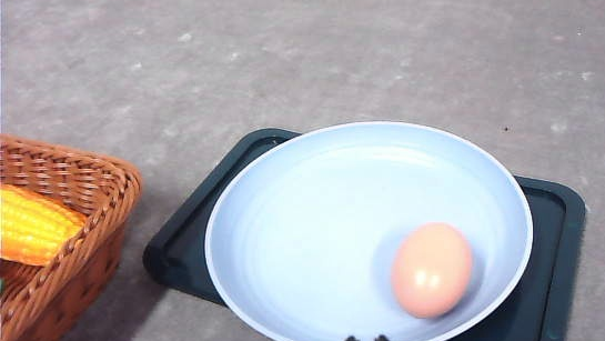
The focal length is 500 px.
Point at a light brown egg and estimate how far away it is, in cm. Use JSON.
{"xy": [433, 264], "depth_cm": 26.7}
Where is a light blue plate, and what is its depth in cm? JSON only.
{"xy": [306, 228], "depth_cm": 34.0}
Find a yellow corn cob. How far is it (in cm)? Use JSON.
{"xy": [38, 224], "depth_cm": 30.0}
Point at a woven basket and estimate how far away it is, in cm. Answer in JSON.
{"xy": [46, 298], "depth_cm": 25.0}
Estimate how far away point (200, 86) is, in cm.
49.2
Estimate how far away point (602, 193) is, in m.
0.354
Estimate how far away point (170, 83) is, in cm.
50.0
